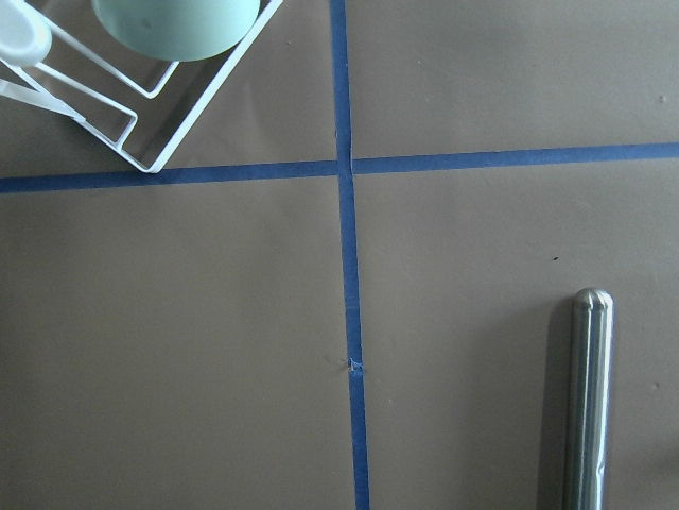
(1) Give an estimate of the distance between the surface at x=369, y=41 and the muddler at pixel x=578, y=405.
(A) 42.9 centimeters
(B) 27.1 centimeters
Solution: B
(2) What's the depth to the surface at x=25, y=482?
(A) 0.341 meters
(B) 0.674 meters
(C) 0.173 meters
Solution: A
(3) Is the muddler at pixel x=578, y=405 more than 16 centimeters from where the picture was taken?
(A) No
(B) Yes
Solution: B
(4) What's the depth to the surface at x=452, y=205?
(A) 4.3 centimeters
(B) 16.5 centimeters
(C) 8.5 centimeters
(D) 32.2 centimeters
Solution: D
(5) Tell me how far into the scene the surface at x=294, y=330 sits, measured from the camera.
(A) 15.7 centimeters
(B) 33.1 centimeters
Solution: B
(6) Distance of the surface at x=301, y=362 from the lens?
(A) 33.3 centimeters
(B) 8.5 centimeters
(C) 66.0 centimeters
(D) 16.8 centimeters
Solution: A
